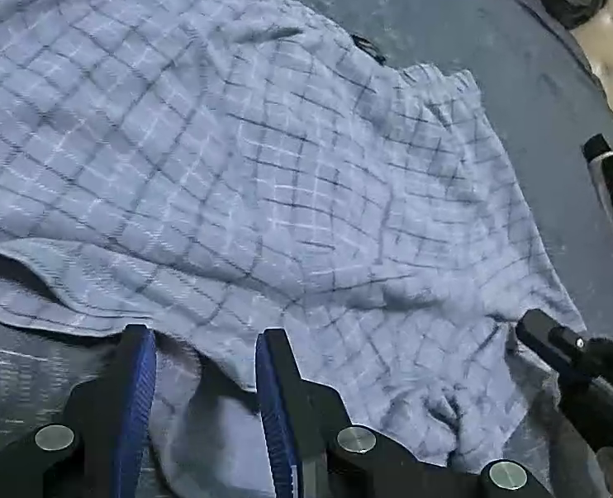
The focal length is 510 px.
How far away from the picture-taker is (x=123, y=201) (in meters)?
0.15

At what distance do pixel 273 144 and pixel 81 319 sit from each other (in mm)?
115

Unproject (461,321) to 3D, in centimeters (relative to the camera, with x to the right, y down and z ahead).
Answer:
(8.5, 4.0, 26.9)

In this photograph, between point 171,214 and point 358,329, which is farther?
point 358,329

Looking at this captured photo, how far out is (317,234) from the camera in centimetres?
20.9

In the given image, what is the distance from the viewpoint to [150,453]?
131mm

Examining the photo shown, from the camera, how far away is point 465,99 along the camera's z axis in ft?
1.19

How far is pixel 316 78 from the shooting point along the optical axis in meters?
0.24

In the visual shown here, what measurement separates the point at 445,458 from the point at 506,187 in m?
0.23

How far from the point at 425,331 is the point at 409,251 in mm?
42

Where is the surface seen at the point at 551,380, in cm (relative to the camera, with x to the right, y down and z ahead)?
(17.8, 9.4, 32.8)

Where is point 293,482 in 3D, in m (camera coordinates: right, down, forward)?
(-0.001, 0.038, 0.076)

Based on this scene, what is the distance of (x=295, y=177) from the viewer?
0.21 meters

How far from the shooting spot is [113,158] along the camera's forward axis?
15.7 cm

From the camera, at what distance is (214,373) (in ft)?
0.50

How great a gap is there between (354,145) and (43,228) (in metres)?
0.16

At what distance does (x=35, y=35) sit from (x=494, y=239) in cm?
30.1

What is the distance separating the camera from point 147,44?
183 mm

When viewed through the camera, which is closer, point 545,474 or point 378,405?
point 378,405

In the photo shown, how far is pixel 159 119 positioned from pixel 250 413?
108 millimetres

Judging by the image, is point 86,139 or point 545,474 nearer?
point 86,139

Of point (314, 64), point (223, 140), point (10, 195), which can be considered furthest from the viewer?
point (314, 64)

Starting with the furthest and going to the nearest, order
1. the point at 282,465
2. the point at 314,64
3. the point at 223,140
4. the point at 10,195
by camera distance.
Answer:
the point at 314,64 > the point at 223,140 > the point at 10,195 > the point at 282,465
